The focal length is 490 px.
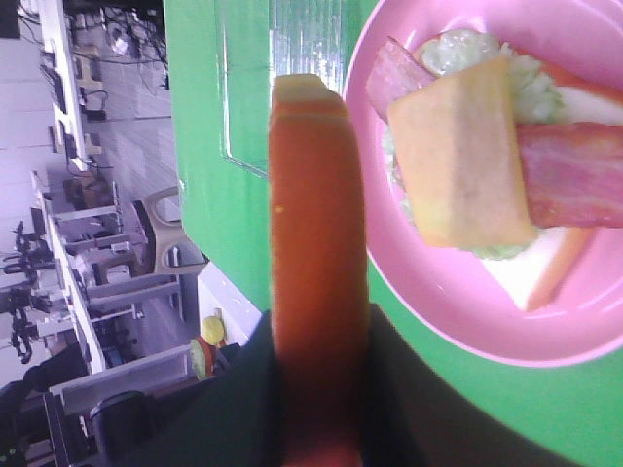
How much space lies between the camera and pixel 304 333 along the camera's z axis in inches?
3.42

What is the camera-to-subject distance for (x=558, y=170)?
207 millimetres

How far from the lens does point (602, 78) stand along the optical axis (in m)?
0.212

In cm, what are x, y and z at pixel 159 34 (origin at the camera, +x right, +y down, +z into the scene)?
(-94.8, -113.1, 305.4)

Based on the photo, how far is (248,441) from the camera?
0.217 feet

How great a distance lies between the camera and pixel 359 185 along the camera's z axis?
8.9 cm

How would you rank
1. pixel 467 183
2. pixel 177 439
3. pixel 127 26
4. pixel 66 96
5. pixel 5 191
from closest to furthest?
pixel 177 439 → pixel 467 183 → pixel 66 96 → pixel 127 26 → pixel 5 191

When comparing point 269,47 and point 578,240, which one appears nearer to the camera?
point 578,240

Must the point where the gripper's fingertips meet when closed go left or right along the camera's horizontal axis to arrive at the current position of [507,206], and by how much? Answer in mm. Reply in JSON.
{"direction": "right", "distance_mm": 91}

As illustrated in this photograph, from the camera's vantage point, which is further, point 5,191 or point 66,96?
point 5,191

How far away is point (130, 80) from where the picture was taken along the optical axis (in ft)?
11.728

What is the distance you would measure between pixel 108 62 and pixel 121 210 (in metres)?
1.357

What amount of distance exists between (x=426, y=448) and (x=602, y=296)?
0.653 ft

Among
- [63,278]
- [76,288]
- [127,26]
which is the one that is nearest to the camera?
[76,288]

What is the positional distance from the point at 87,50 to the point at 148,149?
5.303ft

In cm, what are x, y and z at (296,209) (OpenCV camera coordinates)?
(-0.3, -0.1, 8.5)

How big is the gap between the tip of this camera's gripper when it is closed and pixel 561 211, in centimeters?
14.0

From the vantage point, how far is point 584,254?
9.08 inches

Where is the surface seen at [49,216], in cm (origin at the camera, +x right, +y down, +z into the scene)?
(-222.4, 0.4, 416.5)

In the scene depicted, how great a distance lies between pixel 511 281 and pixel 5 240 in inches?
200.20

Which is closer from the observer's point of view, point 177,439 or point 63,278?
point 177,439

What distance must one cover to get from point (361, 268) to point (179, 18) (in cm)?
64.4

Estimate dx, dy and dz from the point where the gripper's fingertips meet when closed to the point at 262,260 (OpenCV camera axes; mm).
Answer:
(-56, 19, 431)

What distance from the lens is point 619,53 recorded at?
204 millimetres

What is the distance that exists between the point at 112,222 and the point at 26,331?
3.816 ft

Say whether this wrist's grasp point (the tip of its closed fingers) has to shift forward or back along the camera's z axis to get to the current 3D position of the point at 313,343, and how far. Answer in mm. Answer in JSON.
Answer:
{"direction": "back", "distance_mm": 33}

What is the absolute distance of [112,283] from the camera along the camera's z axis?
130.37 inches
